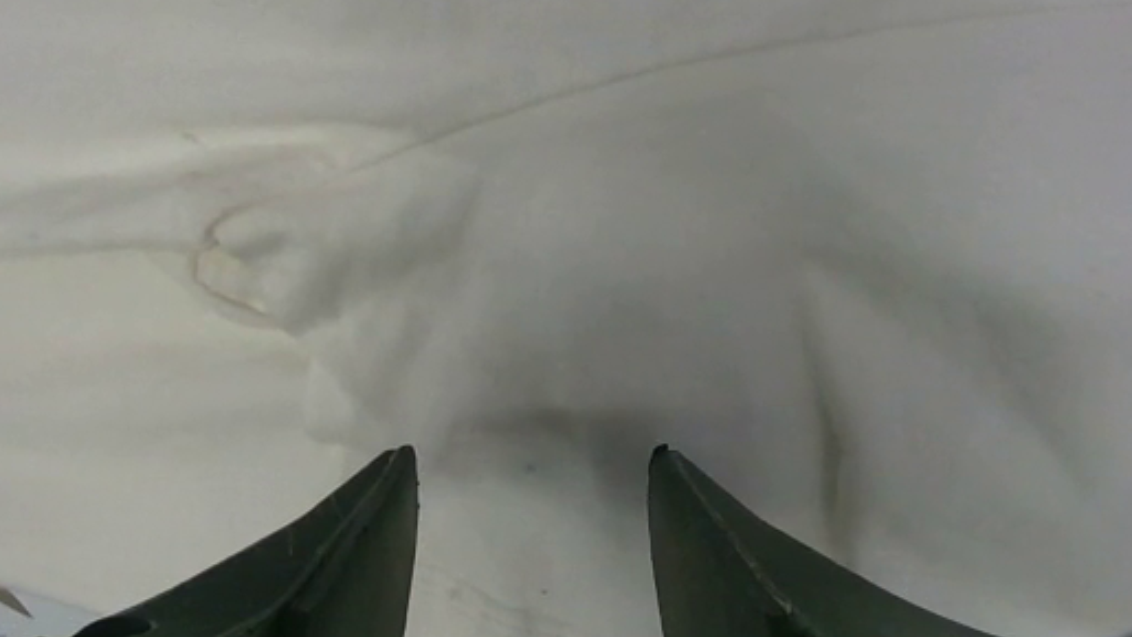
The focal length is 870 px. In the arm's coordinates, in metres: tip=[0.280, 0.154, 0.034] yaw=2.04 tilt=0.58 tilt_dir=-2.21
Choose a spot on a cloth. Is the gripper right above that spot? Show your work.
Cloth: at (260, 157)
Spot straight below the gripper: (569, 410)
Error right in the image ≈ -0.062 m
Error up in the image ≈ 0.048 m
Image right, in the arm's axes = (cos(yaw), sin(yaw)) = (cos(2.04), sin(2.04)) = (-0.452, 0.892)
Image up, in the arm's axes = (-sin(yaw), cos(yaw)) = (-0.892, -0.452)
Move = error right × image right + error up × image up = -0.062 × (-0.452, 0.892) + 0.048 × (-0.892, -0.452) = (-0.015, -0.077) m
Goal = tip + move = (0.280, 0.154) + (-0.015, -0.077) = (0.265, 0.077) m
Distance to move = √((-0.015)² + (-0.077)²) = 0.078 m
Lined up (within 0.02 m)? 0.078 ≥ 0.02, so no
